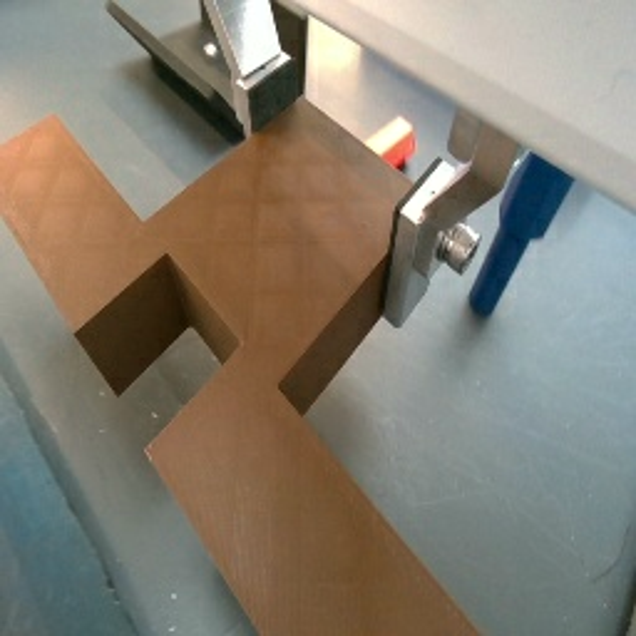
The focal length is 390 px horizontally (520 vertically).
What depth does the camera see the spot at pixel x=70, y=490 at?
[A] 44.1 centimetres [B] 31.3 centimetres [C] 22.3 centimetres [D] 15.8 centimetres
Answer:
D
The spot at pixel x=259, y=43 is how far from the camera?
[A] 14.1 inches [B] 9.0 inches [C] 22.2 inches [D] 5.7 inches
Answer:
D
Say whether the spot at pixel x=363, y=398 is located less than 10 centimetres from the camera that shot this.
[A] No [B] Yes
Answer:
A
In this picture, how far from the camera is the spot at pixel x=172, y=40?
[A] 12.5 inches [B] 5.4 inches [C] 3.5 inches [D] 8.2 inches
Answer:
A
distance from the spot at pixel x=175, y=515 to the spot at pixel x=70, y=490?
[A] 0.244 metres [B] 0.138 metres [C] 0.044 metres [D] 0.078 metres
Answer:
C
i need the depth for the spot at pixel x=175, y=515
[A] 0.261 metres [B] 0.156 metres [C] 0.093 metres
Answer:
B
